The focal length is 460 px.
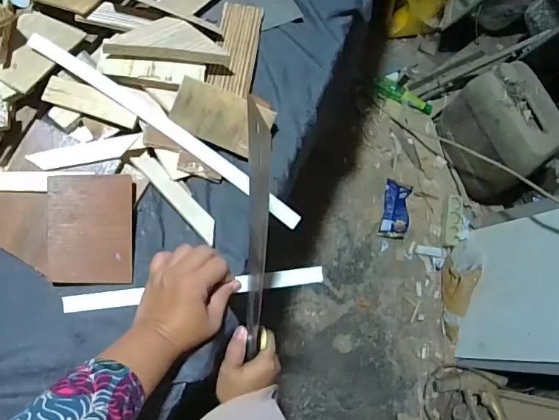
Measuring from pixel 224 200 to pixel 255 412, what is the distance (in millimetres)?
231

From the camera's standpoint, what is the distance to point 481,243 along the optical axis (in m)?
1.253

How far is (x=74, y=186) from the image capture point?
0.426 meters

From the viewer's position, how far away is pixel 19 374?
0.380m

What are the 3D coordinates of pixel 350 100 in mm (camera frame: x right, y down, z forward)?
(232, -340, 1389)

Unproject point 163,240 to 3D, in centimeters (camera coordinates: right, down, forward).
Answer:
(-12.0, 3.1, 46.0)

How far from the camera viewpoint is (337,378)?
1.182m

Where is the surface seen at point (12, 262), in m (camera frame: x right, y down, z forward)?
(-0.285, 0.053, 0.425)

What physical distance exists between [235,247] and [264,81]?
210 millimetres

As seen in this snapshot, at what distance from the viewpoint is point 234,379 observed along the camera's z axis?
18.36 inches

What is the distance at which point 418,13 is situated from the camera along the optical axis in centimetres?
143.2

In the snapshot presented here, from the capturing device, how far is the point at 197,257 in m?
0.430

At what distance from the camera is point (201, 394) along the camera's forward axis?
467 mm

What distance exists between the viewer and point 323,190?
1.335 metres

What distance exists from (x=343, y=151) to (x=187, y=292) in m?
1.037

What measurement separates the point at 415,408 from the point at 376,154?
0.756m
